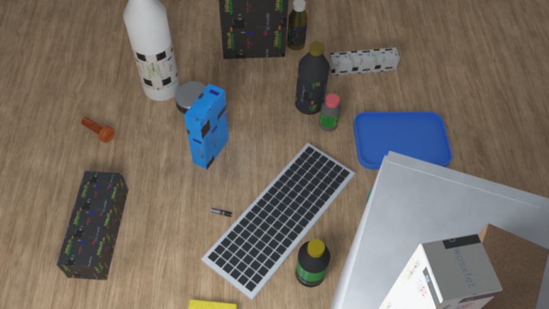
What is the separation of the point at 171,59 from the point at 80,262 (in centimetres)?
48.2

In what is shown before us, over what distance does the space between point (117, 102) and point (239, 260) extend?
1.662ft

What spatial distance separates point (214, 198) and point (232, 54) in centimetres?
40.8

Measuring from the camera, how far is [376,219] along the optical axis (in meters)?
0.568

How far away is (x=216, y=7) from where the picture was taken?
144.1 cm

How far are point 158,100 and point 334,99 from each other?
42.4cm

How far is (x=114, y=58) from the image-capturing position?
1.327m

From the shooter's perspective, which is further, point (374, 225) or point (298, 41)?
point (298, 41)

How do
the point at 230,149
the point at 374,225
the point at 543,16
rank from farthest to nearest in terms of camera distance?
the point at 543,16
the point at 230,149
the point at 374,225

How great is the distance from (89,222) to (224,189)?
0.928 feet

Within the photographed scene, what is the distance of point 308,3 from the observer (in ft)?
4.789

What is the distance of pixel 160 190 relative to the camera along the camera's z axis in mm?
1119

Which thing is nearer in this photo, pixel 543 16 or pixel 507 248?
pixel 507 248

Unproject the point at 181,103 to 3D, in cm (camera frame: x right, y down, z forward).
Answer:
(-21.5, -11.7, 120.7)

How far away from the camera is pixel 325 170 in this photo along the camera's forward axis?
1139mm

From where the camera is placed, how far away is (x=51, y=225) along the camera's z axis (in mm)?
1068

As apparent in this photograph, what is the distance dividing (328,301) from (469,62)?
0.745 metres

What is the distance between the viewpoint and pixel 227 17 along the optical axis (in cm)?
122.0

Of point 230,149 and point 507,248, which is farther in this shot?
point 230,149

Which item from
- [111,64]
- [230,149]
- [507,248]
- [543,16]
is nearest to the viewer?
[507,248]

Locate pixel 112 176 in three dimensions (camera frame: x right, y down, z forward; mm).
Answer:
(-328, 45, 1055)

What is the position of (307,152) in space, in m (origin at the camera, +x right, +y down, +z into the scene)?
(0.073, -0.003, 1.166)

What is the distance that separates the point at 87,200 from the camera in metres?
1.024
